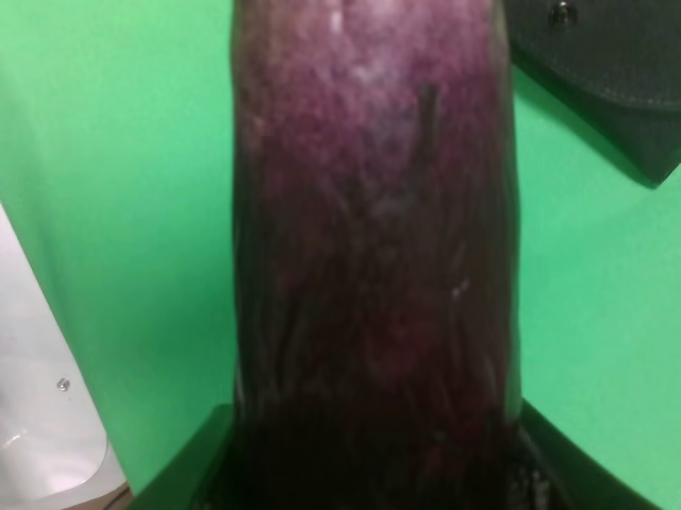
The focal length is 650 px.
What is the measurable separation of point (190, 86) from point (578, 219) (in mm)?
181

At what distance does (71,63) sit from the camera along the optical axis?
0.923 feet

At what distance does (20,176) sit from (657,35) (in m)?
0.269

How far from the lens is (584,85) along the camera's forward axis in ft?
0.850

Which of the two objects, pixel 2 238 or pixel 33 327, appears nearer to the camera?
pixel 2 238

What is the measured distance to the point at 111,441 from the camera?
0.312 m

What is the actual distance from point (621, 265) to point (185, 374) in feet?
0.680

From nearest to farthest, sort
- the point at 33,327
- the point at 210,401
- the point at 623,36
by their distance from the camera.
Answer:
the point at 623,36, the point at 210,401, the point at 33,327

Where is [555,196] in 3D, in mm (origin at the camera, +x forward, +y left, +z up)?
(291, -95, 27)

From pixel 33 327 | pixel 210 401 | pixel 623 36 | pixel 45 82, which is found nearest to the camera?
pixel 623 36

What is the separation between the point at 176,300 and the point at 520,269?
159 mm

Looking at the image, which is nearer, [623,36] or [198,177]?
[623,36]

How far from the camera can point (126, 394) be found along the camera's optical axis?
308 millimetres

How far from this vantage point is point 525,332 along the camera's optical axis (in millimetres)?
301

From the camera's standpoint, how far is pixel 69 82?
28.2 cm

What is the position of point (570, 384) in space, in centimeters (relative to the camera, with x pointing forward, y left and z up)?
(30.6, -10.7, -6.0)

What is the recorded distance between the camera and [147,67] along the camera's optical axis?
0.282m

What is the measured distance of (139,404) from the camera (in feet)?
1.012

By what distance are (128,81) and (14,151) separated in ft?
0.194

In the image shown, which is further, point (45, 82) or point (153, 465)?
point (153, 465)

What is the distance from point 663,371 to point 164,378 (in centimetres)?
23.3

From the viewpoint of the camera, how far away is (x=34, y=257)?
29.6 cm

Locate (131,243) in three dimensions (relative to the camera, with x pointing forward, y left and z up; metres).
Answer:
(0.295, 0.096, 0.005)
